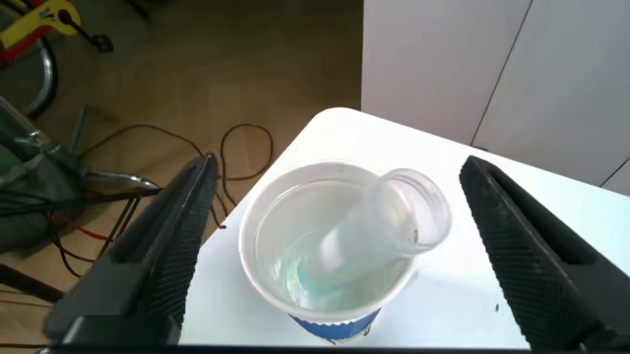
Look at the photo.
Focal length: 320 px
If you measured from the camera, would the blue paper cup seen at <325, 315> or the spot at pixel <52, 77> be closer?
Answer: blue paper cup seen at <325, 315>
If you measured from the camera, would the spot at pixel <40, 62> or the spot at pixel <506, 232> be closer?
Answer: spot at pixel <506, 232>
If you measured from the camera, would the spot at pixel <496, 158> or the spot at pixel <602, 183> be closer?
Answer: spot at pixel <496, 158>
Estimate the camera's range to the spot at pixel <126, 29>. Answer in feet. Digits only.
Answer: 7.4
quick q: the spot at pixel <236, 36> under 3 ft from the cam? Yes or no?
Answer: No
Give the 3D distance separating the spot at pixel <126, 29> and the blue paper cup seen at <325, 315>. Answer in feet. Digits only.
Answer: 9.0
